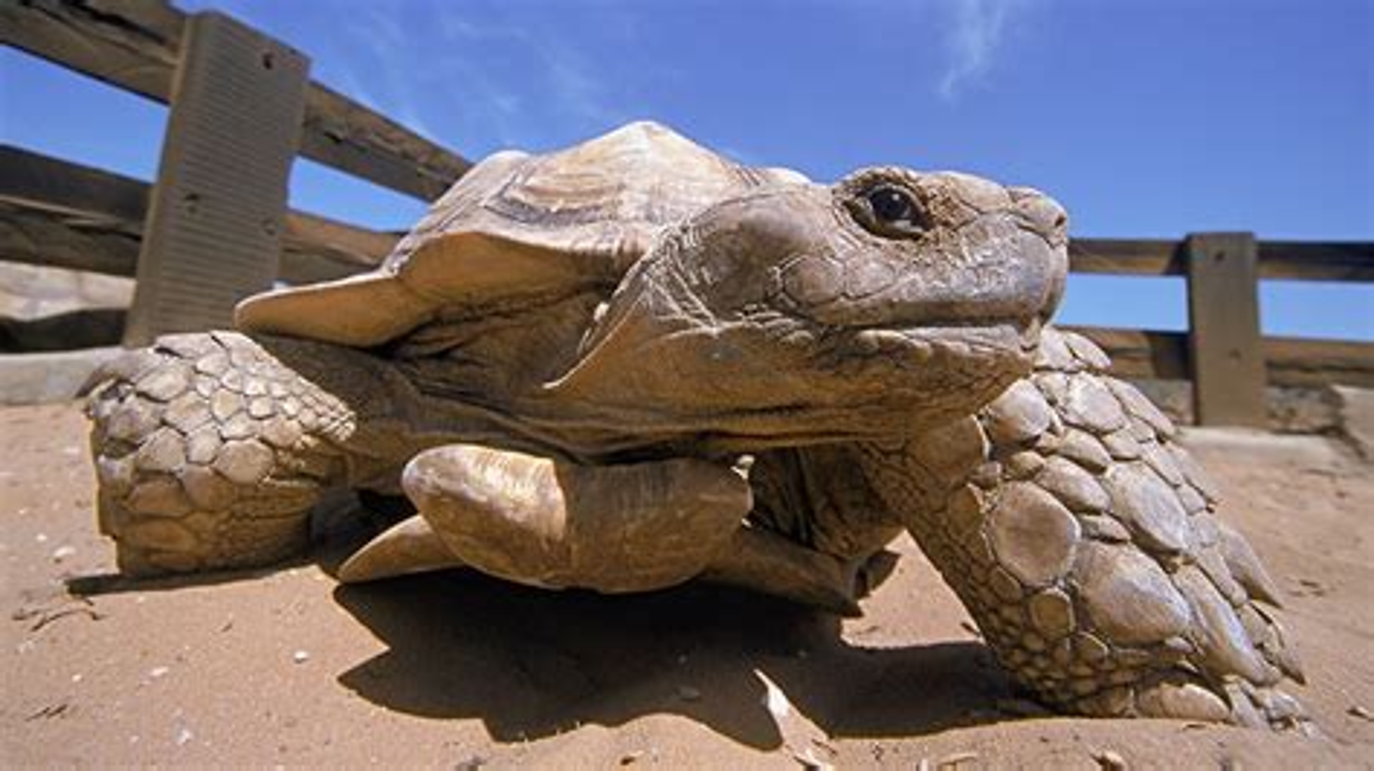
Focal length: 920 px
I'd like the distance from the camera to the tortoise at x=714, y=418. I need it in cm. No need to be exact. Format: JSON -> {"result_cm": 39}
